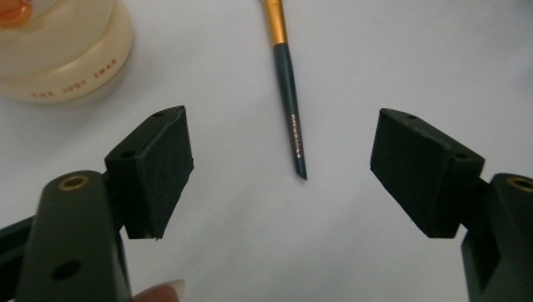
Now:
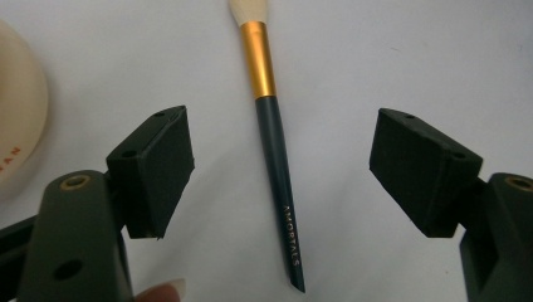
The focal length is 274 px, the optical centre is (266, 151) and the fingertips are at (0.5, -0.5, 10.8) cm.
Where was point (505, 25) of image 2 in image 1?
[466, 11]
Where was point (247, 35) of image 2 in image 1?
[268, 5]
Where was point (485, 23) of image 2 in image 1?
[450, 8]
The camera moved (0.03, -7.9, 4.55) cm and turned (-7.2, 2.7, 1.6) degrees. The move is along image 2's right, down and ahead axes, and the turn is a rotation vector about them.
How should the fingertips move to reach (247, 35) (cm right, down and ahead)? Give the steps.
Same point in image 1: (268, 5)
Lens distortion: small
Without the rotation = (268, 5) rotated by (7.2, -2.7, -1.6) degrees = (250, -43)
Disparity in y = -43 - 35 = -78 px
Pixels from centre = -43 - 151 = -194 px
Depth = (focal length * move down - pixels from centre * move ahead) / disparity = (274 * (-7.9) - (-194) * 4.55) / (-78) = (-2164.6 - (-882.7)) / (-78) = -1281.9 / (-78) = 16.4 cm
Right of the camera = (x - centre x) * depth / focal length = (247 - 266) * 16.4 / 274 = -1.1 cm
Down from the camera = (y - centre y) * depth / focal length = (35 - 151) * 16.4 / 274 = -6.9 cm
Offset = (right, down, depth) - fingertips = (-1.1, -6.9, 16.4) - (0.5, -0.5, 10.8) = (-1.6, -6.4, 5.6) cm
Between the fingers? no
